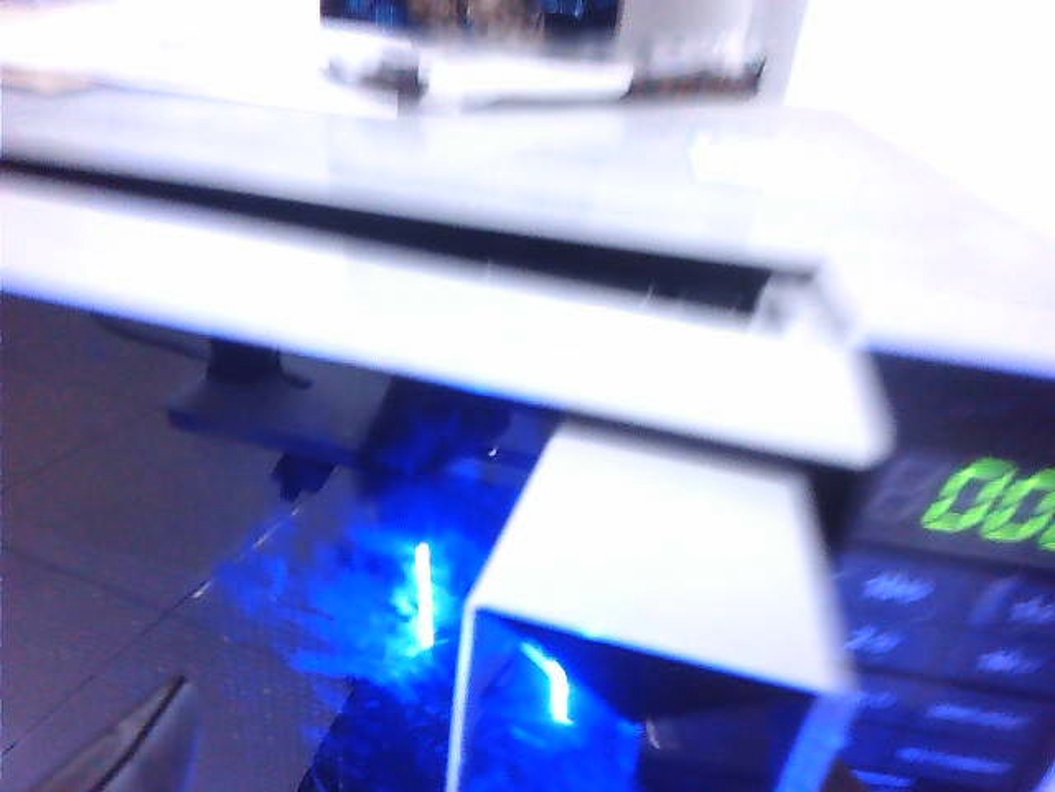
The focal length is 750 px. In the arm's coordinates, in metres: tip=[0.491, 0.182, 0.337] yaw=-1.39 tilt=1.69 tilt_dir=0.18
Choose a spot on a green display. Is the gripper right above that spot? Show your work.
Green display: pixel (994, 485)
Spot straight below the gripper: (466, 685)
Gap right in the picture ≈ 0.094 m
Gap up in the picture ≈ 0.050 m
Picture right, in the arm's axes = (cos(yaw), sin(yaw)) = (cos(-1.39), sin(-1.39)) = (0.180, -0.984)
Picture up, in the arm's axes = (-sin(yaw), cos(yaw)) = (0.984, 0.180)
Move = gap right * picture right + gap up * picture up = 0.094 * (0.180, -0.984) + 0.050 * (0.984, 0.180) = (0.066, -0.083) m
Target = tip + move = (0.491, 0.182) + (0.066, -0.083) = (0.557, 0.099) m
Length of the move = sqrt(0.066^2 + (-0.083)^2) = 0.106 m
Lined up (within 0.02 m)? 0.106 >= 0.02, so no
